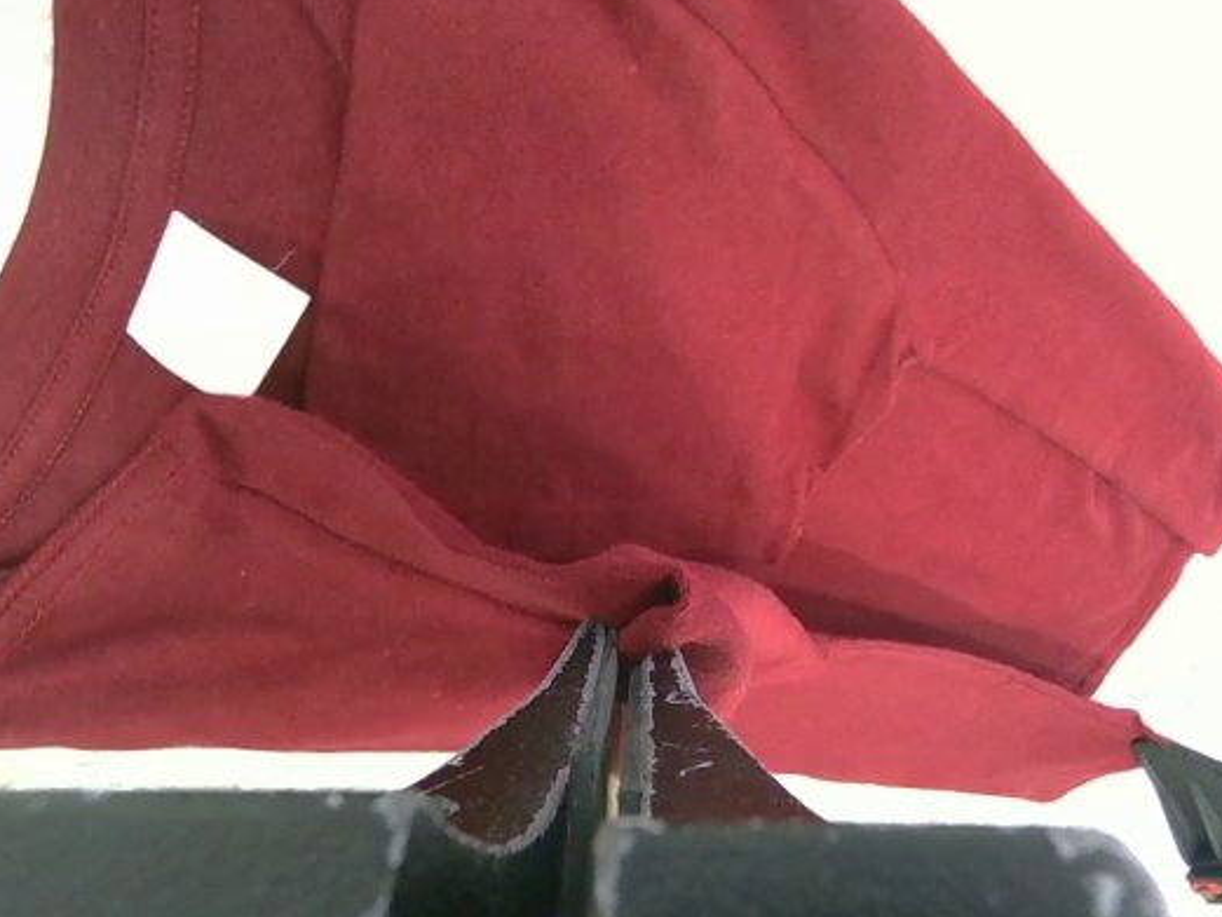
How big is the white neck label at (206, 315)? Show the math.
Physical span ≈ 3.1 cm
Edges: (172, 370), (243, 257)
Span in pixels = sqrt((243 - 172)^2 + (370 - 257)^2) = 133 px
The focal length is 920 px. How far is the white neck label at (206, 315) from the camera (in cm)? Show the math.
Depth = focal length * physical span / span in pixels = 920 * 3.1 / 133 = 21.4 cm
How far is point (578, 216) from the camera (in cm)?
24.6
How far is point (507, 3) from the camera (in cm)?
20.8
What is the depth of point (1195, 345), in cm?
43.9
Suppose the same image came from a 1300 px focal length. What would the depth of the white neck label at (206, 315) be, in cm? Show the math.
Depth = focal length * physical span / span in pixels = 1300 * 3.1 / 133 = 30.3 cm
